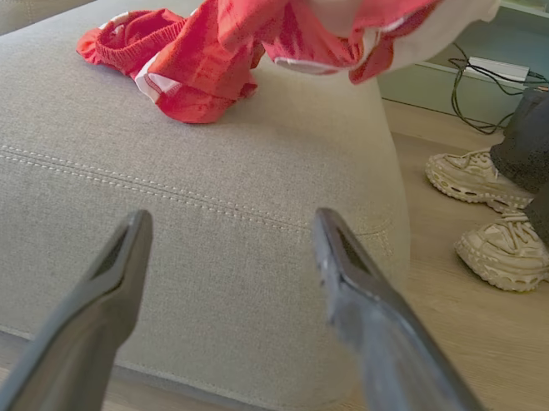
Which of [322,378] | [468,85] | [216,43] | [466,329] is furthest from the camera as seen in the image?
[468,85]

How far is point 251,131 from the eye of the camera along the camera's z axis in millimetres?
378

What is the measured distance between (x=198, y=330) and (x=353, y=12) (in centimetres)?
30.3

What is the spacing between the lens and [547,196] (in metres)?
0.802

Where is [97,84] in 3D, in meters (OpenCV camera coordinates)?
(-0.178, -0.122, 0.389)

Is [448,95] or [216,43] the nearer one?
[216,43]

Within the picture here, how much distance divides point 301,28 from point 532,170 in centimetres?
89.1

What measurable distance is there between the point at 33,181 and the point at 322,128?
27.5 cm

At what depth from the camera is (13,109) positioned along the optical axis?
0.353m

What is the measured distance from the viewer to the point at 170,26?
1.198ft

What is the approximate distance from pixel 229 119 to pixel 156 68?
0.278 feet

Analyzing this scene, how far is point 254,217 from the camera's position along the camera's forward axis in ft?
1.113

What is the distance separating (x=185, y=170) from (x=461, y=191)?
914mm

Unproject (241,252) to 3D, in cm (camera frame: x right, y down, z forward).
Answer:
(-2.9, 3.9, 34.5)

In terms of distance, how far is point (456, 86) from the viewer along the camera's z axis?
146.9 cm

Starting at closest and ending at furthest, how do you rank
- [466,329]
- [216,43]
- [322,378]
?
1. [216,43]
2. [322,378]
3. [466,329]

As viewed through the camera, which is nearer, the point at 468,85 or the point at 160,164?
the point at 160,164

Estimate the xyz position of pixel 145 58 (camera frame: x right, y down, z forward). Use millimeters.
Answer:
(-126, -143, 378)

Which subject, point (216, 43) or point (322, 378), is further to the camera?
point (322, 378)

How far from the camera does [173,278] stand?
35.9 cm

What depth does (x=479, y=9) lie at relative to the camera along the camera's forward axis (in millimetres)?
248

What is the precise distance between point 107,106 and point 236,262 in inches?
7.55

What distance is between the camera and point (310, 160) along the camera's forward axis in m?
0.373
